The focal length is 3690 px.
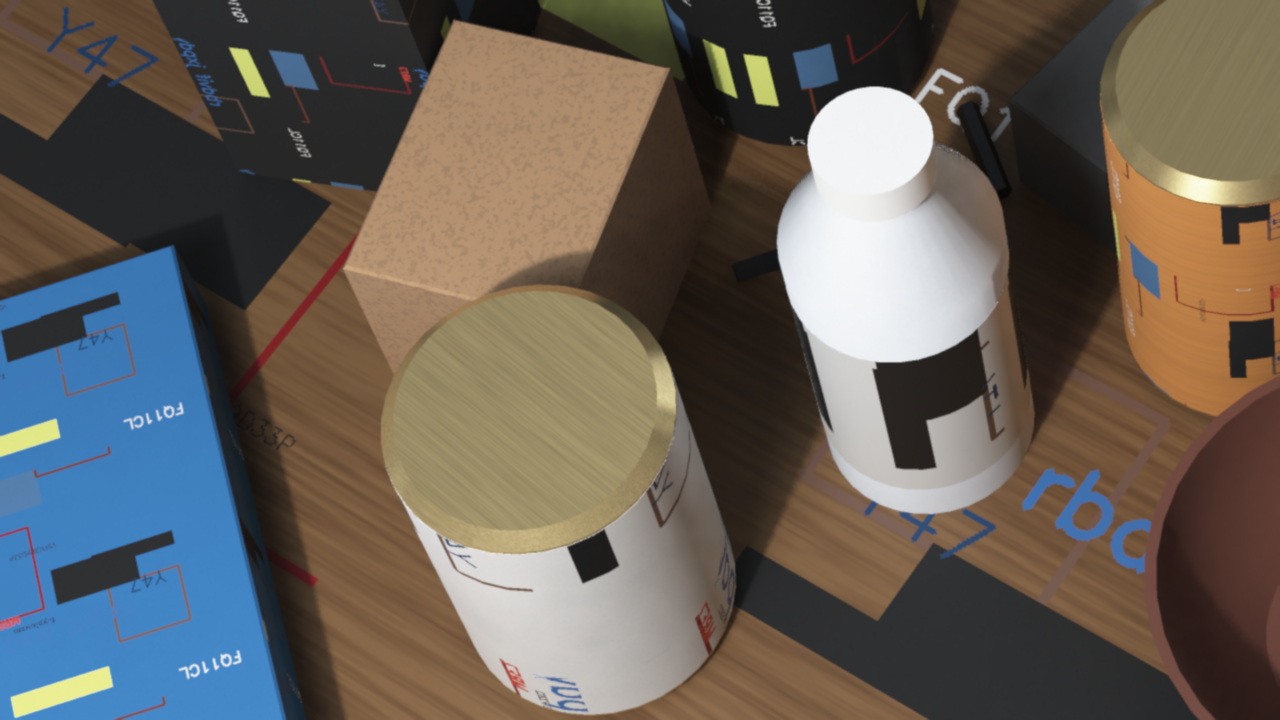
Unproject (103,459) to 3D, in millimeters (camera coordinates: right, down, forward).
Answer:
(-146, 27, 1003)

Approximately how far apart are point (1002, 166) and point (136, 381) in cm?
24.9

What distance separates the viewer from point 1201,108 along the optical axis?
89.8cm

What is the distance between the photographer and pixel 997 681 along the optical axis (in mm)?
968

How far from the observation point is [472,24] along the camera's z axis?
1.002m

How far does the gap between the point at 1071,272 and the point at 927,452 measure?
89 millimetres

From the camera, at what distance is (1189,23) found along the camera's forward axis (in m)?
0.910

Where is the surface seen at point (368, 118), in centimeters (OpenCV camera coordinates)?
(-7.6, -6.8, 103.3)

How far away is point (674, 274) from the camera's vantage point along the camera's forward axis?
3.387 feet

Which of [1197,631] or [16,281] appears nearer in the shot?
[1197,631]

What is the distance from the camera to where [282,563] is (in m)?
1.020

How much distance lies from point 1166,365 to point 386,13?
0.744 ft

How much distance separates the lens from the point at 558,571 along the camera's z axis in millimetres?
900

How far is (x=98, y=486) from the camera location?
1000 mm

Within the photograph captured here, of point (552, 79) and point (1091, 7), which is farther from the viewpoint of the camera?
point (1091, 7)

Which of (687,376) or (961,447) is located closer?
(961,447)

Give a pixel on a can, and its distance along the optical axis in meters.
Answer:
[561,497], 0.891 meters

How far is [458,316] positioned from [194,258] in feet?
0.576
